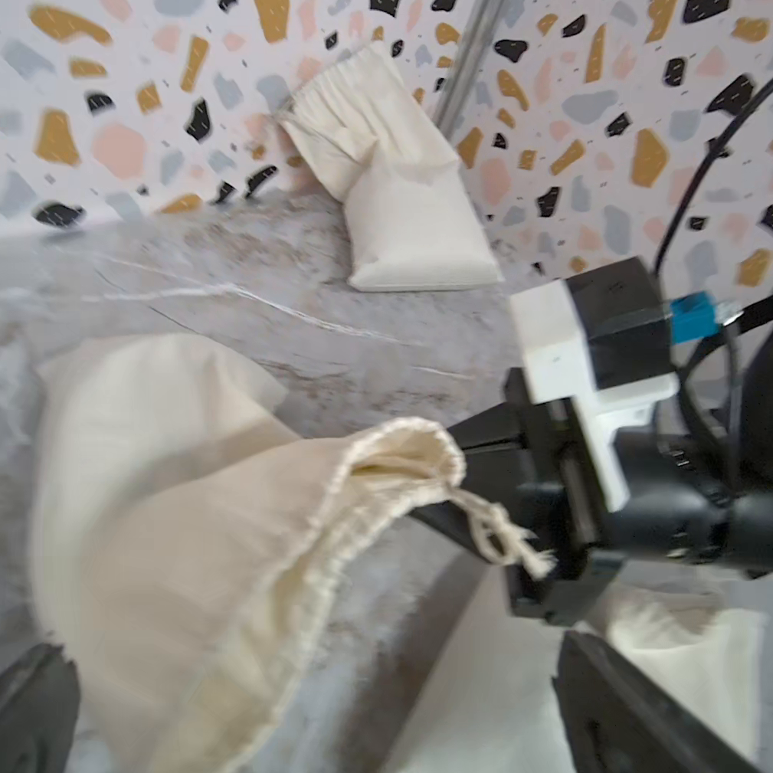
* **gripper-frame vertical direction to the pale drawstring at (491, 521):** Down
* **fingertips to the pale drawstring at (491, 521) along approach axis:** 10cm
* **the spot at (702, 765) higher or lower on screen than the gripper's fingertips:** Lower
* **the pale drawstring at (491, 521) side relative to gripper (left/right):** Right
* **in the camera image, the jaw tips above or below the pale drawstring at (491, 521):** Below
